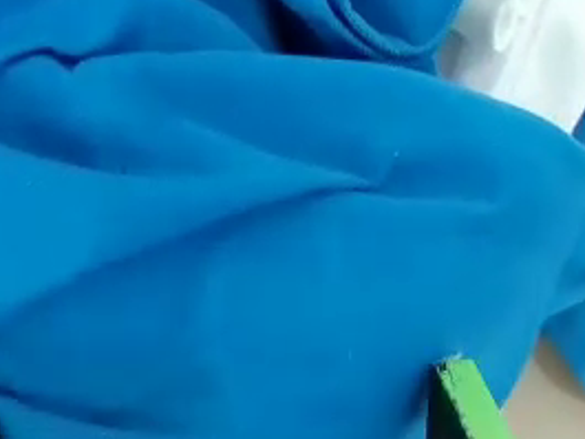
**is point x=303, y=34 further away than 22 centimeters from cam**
no

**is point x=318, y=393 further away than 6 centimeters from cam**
yes

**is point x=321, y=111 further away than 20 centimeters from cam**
no

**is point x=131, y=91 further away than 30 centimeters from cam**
no

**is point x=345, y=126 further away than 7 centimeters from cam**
yes

